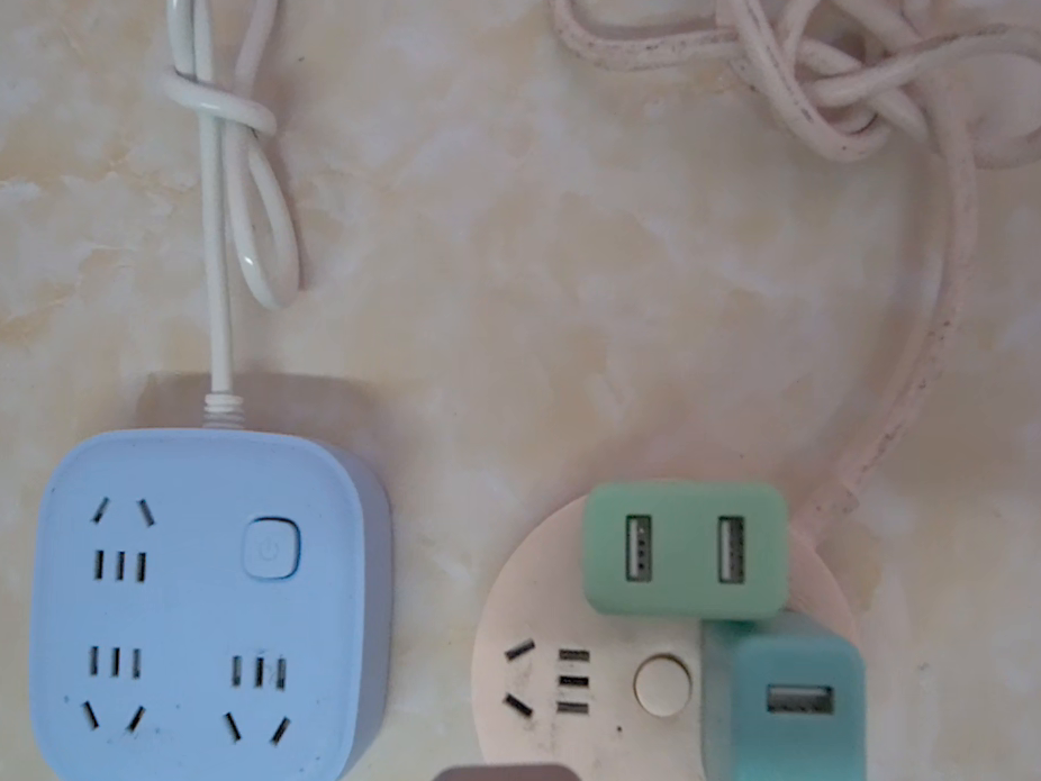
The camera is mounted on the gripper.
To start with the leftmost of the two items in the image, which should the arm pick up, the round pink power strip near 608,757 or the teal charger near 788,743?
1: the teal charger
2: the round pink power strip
2
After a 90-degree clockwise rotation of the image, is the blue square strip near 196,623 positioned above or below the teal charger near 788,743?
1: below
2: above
2
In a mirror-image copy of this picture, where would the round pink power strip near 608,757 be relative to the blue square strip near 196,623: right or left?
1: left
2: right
1
